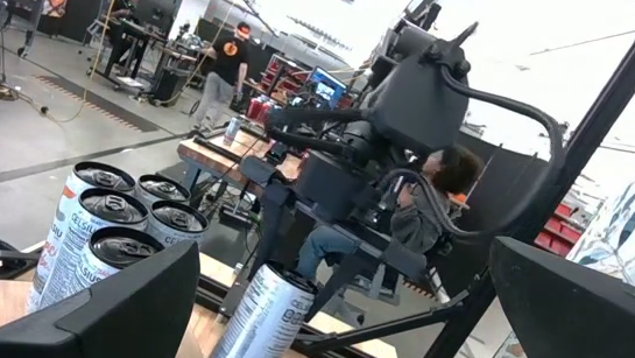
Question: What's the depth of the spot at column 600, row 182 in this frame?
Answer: Approx. 176.5in.

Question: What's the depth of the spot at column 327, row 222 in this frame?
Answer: Approx. 12.5in.

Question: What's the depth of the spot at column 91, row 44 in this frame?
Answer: Approx. 220.5in.

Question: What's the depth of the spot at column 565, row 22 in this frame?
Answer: Approx. 148.5in.

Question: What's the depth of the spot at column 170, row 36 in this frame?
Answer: Approx. 196.3in.

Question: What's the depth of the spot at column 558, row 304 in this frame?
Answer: Approx. 3.1in.

